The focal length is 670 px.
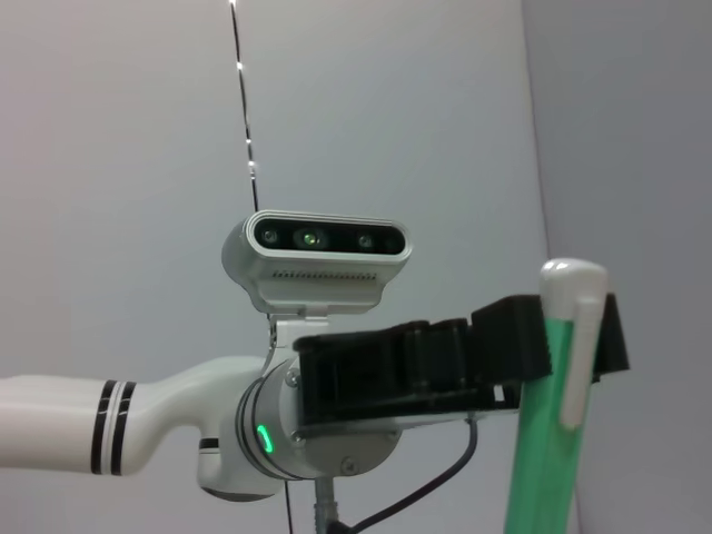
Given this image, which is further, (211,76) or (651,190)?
(211,76)

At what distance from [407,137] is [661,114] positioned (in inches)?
11.89

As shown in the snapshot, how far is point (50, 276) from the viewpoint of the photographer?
72.8cm

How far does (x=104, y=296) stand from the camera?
74.2 centimetres

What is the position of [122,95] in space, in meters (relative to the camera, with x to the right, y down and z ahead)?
(-0.260, -0.188, 0.736)

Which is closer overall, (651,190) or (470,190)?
(651,190)

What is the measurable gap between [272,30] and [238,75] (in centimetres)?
6.6

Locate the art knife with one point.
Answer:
[549,456]

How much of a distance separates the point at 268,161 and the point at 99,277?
0.745 feet

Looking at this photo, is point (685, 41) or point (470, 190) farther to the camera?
point (470, 190)

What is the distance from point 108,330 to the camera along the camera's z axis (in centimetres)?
74.3

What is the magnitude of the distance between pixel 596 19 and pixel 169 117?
1.525 feet

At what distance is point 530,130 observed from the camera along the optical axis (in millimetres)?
859

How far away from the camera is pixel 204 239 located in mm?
766

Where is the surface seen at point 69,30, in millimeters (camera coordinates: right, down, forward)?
(-310, -251, 719)

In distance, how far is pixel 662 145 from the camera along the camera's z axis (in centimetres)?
61.5

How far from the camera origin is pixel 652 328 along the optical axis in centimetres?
65.5

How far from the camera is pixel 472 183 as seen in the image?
84.3cm
